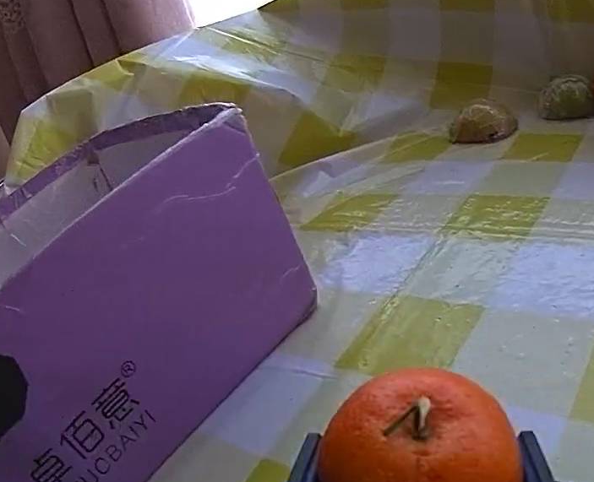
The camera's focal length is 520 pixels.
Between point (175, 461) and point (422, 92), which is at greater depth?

Point (422, 92)

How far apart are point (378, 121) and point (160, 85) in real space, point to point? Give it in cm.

21.4 cm

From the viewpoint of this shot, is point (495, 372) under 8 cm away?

Nope

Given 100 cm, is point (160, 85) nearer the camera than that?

Yep

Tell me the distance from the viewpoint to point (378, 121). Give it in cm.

49.9 cm

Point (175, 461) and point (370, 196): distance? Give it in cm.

24.5 cm

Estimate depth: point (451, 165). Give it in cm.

39.7 cm

